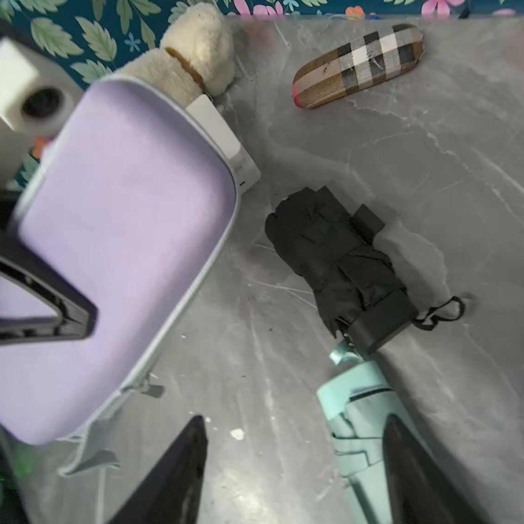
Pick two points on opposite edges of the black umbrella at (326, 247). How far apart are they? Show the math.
Physical size ≈ 15.9 cm
Endpoints: (281, 202), (405, 326)
Size in the image = √((405 - 281)² + (326 - 202)²) = 175 px
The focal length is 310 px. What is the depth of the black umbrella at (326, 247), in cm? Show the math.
Depth = focal length · physical size / size in the image = 310 · 15.9 / 175 = 28.2 cm
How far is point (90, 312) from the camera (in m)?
0.142
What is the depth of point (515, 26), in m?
0.352
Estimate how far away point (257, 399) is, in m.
0.296
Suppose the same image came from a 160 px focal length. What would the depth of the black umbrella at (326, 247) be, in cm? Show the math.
Depth = focal length · physical size / size in the image = 160 · 15.9 / 175 = 14.5 cm
